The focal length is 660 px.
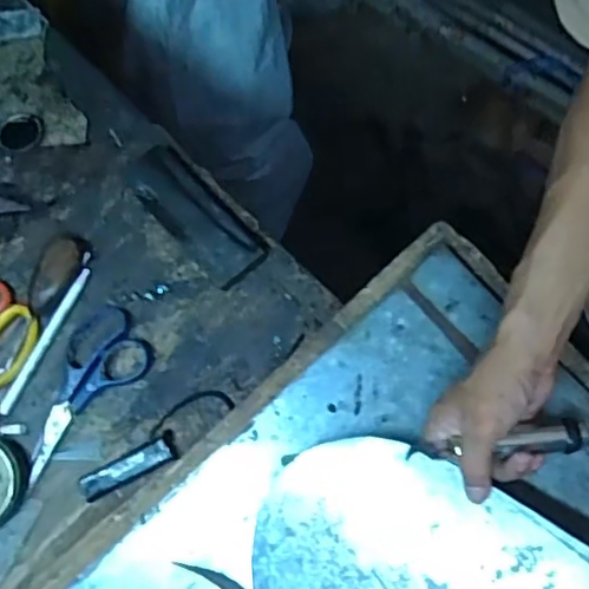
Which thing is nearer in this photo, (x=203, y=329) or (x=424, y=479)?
(x=424, y=479)

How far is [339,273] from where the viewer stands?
1533 millimetres

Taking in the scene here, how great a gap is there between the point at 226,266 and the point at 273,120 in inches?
28.21

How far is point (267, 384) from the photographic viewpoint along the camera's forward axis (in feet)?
1.820

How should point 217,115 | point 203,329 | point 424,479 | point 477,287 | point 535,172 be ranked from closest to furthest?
point 424,479
point 477,287
point 203,329
point 217,115
point 535,172

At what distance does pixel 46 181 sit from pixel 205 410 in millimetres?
279

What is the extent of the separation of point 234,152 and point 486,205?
607mm

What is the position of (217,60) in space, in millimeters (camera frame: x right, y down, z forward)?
(-122, -382, 1137)

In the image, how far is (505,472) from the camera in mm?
479

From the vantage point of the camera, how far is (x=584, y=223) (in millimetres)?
448

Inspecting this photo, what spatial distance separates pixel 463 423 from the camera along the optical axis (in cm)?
46.1

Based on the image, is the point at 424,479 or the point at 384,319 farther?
the point at 384,319

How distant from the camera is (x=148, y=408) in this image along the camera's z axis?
0.586m

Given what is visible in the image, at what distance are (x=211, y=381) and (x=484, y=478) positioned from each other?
251 millimetres

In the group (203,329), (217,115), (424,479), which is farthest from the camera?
(217,115)

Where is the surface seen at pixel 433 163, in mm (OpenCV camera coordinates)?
(329, -307, 1551)

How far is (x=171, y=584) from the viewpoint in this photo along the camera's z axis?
524mm

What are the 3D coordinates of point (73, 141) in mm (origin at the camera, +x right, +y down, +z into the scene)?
(-213, -149, 689)

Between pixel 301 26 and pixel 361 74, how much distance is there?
7.05 inches

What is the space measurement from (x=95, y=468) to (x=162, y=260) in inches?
7.51

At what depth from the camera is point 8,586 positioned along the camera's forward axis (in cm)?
56.0

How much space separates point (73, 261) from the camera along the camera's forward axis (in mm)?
619

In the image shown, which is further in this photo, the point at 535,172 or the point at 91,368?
the point at 535,172
